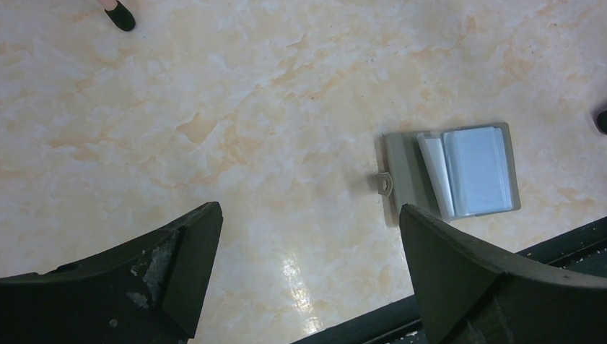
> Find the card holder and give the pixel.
(452,175)
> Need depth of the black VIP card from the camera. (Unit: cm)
black VIP card not found
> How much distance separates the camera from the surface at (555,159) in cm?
37.4 cm
